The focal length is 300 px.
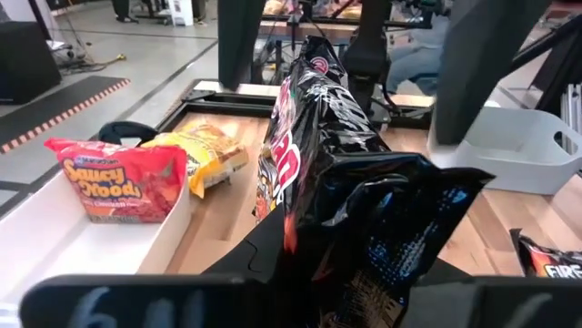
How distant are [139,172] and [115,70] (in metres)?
3.863

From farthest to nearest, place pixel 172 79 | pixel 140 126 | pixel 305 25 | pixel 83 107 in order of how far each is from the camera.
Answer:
pixel 172 79, pixel 83 107, pixel 305 25, pixel 140 126

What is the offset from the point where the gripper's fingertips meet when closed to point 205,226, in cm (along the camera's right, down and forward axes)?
(-12.2, 5.8, 27.0)

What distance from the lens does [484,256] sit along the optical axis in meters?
0.353

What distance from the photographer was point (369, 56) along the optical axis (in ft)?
1.682

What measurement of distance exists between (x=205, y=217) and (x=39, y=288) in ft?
1.225

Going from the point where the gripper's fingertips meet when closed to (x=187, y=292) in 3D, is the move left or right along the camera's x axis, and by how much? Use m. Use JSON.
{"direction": "left", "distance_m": 0.023}

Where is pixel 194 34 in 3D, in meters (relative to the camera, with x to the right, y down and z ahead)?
(-1.670, -2.234, 4.953)

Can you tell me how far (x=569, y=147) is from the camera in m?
0.451

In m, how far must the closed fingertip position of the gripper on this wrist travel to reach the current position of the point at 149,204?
0.295

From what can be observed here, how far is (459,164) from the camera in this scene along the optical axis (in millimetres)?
445

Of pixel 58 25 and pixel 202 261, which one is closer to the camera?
pixel 202 261

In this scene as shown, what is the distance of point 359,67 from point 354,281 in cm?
51.9

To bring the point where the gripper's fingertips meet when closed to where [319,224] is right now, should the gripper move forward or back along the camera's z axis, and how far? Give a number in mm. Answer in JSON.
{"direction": "back", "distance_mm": 50}

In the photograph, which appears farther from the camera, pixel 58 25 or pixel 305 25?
pixel 58 25

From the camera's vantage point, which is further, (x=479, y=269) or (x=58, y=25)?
(x=58, y=25)

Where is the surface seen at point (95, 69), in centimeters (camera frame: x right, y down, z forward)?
(-234.9, -114.7, 346.2)

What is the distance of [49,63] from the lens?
2.921 m

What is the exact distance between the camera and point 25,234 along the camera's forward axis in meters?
0.290

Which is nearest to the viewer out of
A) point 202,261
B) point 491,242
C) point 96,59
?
point 202,261

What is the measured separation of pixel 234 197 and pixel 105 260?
0.171 m

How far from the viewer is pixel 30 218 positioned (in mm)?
295

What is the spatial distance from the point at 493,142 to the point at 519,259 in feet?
0.933

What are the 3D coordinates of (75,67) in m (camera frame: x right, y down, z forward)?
(-2.584, -1.168, 3.456)

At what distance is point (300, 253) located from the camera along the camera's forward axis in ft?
0.207

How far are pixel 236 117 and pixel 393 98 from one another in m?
0.387

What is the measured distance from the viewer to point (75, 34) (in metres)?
4.440
